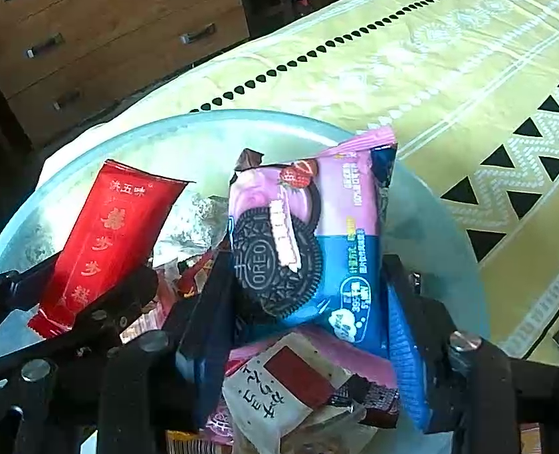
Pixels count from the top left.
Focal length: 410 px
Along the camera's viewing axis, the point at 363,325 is 9.7 cm out.
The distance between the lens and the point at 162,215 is 20.3 cm.
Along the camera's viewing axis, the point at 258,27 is 126.5 cm out.
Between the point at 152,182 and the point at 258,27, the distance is 124.2 cm.
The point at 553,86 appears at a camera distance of 46.4 cm.
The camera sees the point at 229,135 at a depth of 33.9 cm.
